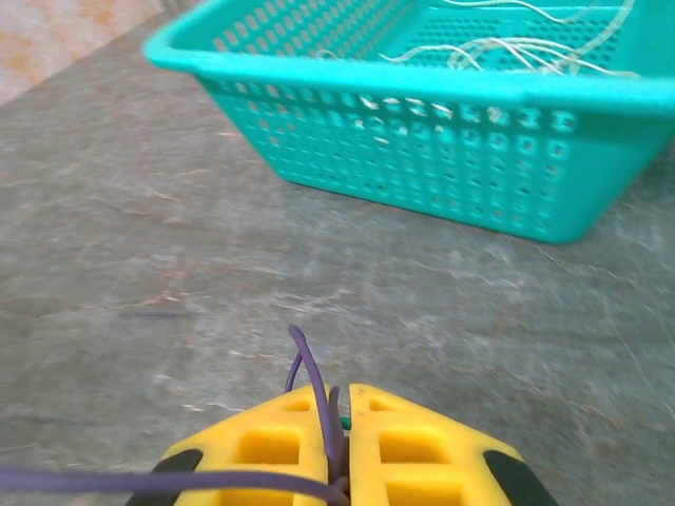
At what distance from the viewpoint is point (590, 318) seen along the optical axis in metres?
0.180

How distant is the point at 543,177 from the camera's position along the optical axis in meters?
0.165

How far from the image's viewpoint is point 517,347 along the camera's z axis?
0.179 m

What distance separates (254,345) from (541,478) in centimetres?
13.4

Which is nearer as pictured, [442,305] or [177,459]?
[177,459]

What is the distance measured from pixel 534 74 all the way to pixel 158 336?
209 millimetres

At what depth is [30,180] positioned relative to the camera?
0.361 m

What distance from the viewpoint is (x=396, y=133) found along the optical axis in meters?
0.180

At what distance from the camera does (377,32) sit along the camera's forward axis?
36.7 centimetres

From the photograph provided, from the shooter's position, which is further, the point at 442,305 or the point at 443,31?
the point at 443,31

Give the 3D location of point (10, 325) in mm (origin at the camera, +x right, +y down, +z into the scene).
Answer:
(-201, 46, 247)

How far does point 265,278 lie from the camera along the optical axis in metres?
0.233

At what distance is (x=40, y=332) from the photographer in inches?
9.40

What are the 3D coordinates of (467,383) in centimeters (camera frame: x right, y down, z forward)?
(5.3, 5.6, 17.3)

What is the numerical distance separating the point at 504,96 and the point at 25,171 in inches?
16.67

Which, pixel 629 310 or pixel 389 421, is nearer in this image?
pixel 389 421

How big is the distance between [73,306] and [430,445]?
0.825 feet
